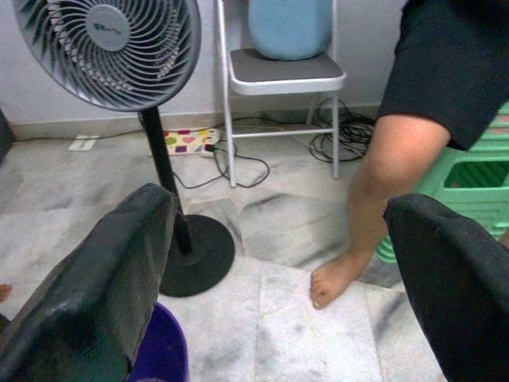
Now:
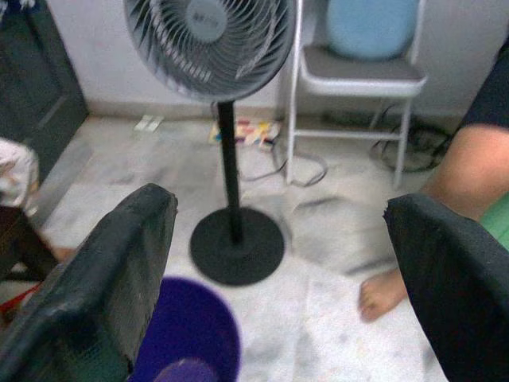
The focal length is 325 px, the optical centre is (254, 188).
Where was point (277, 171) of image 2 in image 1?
[221, 176]
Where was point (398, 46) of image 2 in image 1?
[319, 44]
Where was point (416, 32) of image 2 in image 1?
[333, 30]
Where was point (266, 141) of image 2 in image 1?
[207, 147]
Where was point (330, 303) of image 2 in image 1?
[283, 297]
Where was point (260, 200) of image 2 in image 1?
[207, 207]
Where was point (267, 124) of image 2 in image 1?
[208, 131]
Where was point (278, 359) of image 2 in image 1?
[238, 360]
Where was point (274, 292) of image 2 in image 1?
[228, 295]
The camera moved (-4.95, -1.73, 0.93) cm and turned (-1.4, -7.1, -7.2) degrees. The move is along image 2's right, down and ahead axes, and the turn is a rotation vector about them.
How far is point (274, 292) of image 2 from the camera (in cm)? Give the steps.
Match in image 1: (228, 295)
Lens distortion: small
Without the rotation = (228, 295) rotated by (1.4, 7.1, 7.2) degrees = (256, 284)
Disparity in x = 256 - 274 = -18 px
Pixels from centre = 256 - 254 = 2 px
Depth = (focal length * move right - pixels from centre * move ahead) / disparity = (325 * (-4.95) - 2 * 0.93) / (-18) = (-1608.75 - 1.86) / (-18) = -1610.61 / (-18) = 89.5 cm
